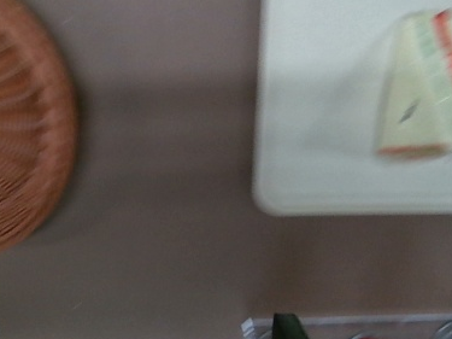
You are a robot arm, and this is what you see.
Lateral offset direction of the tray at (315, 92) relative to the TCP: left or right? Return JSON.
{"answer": "right"}

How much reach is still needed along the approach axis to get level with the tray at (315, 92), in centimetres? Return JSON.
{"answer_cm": 32.4}

